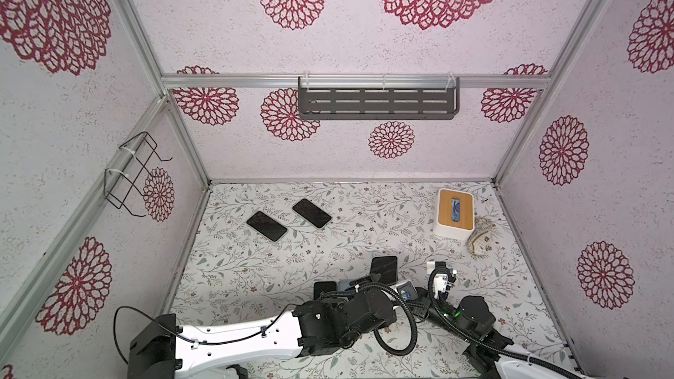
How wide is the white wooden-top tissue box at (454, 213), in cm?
14.4
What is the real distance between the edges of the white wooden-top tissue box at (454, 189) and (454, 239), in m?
0.188
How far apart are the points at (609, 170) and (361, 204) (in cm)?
71.5
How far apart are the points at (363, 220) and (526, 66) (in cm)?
69.5
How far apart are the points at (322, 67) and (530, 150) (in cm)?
77.9
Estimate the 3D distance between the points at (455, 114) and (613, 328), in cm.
69.4
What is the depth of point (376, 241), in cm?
105.9
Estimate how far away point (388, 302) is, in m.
0.542
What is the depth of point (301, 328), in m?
0.497
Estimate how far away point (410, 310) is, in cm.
72.2
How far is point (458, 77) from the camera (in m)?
0.920
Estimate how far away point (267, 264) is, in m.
1.005
